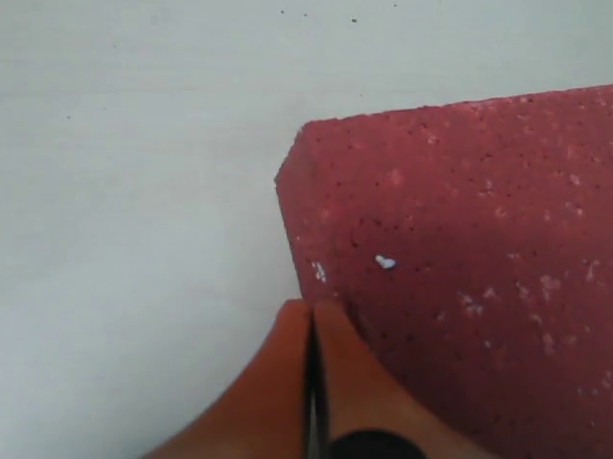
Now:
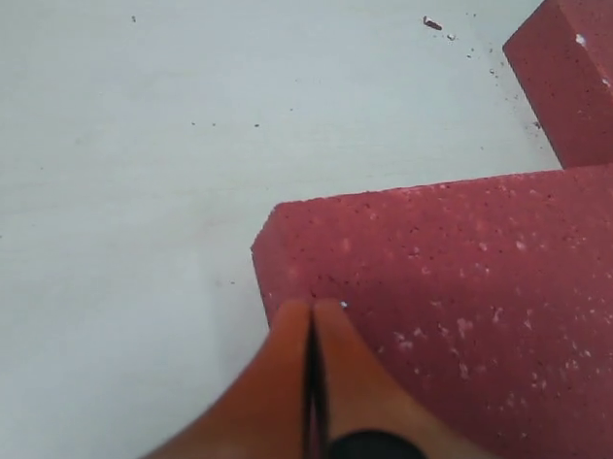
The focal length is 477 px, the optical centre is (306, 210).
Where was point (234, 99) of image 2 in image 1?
out of view
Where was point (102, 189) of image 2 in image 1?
[194, 88]
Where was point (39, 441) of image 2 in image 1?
[123, 349]
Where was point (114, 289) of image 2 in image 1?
[204, 199]
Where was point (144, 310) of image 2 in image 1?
[234, 224]
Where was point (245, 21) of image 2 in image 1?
out of view
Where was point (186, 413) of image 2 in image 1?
hidden
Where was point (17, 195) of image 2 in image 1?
[105, 85]
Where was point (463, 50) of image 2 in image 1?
out of view
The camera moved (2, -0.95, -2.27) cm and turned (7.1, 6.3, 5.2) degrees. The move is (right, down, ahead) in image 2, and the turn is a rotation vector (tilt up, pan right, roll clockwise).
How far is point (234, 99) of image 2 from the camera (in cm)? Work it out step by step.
In image 1: out of view, so can't triangulate
Estimated depth: about 23.7 cm
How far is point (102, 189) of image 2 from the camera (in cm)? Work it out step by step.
In image 1: (194, 88)
Lens distortion: small
Corrected for the turn = (194, 88) rotated by (-7.1, -6.3, -5.2) degrees = (132, 159)
Disparity in x = 132 - 102 = 30 px
Pixels from centre = 132 - 306 = -174 px
Depth = (focal length * move right - pixels from centre * move ahead) / disparity = (477 * 2 - (-174) * (-2.27)) / 30 = (954 - 394.98) / 30 = 559.02 / 30 = 18.6 cm
